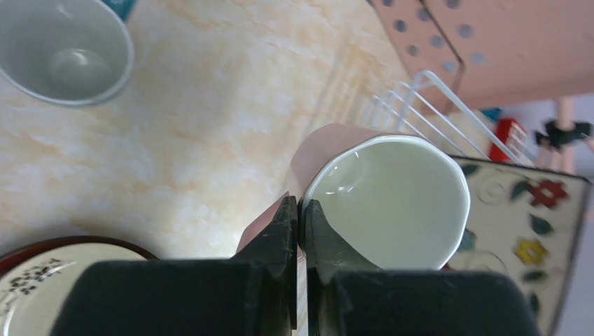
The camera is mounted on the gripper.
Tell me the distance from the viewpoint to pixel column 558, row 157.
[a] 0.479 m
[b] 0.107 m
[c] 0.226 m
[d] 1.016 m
a
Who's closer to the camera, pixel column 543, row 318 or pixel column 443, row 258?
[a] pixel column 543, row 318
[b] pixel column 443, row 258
b
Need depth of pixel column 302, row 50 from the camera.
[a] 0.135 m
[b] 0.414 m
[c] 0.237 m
b
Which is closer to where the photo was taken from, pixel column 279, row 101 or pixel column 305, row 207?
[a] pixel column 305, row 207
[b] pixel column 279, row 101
a
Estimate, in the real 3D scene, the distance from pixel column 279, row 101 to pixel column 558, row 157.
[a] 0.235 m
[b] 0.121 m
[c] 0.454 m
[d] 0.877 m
c
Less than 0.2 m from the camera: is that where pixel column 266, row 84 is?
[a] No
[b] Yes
a
